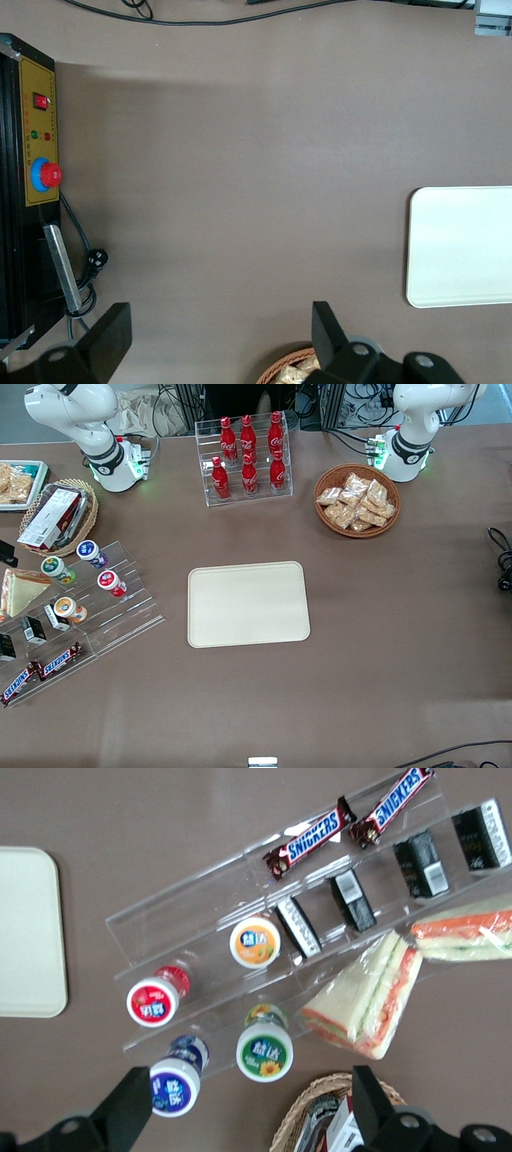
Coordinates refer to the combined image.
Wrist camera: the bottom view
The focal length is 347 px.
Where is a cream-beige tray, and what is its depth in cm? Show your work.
Location: (22, 932)
Endpoints: (27, 847), (27, 1017)
Span in pixels = 1017 - 847 = 170 px
Physical span ≈ 27.2 cm
Distance = focal length · physical span / span in pixels = 347 · 27.2 / 170 = 55.5 cm
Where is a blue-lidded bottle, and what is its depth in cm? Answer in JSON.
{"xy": [176, 1087], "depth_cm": 33.7}
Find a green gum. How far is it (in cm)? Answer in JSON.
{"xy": [265, 1049], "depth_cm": 33.0}
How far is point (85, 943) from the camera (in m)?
0.546
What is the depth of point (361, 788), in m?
0.506
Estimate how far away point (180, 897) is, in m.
0.534
